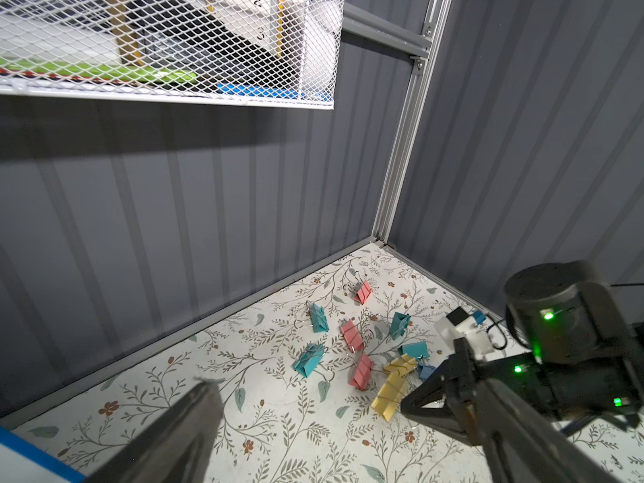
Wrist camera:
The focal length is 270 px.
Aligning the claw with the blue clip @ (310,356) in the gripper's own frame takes 52 mm left and 256 mm down.
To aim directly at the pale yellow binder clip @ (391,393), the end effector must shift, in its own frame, down.
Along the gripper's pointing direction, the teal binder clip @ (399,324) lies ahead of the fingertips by 308 mm.
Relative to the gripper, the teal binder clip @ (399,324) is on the right.
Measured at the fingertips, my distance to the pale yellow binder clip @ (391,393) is 342 mm.
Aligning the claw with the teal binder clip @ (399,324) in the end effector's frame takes 99 mm right and 257 mm down.
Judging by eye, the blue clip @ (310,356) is 426 mm from the camera.
